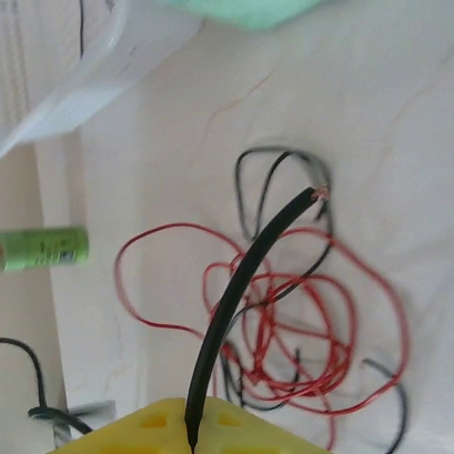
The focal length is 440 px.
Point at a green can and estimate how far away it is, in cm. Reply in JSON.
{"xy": [24, 249], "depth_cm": 52.3}
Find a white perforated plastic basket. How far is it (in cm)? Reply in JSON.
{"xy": [37, 58], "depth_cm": 55.2}
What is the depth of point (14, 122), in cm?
53.6
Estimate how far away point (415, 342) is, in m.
0.258
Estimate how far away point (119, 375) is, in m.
0.556
